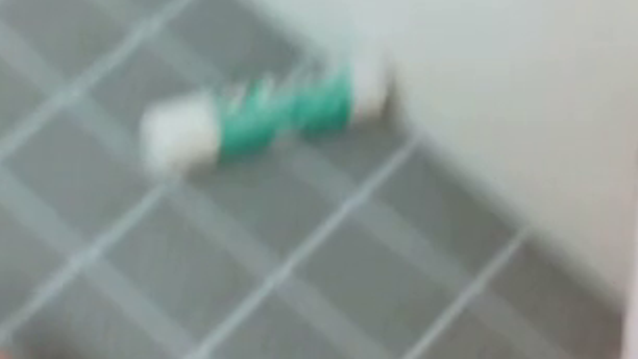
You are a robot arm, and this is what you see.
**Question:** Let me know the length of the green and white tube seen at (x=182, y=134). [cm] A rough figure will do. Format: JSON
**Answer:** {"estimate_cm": 9}

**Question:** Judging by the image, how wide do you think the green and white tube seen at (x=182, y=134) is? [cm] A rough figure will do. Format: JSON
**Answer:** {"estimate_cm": 2}

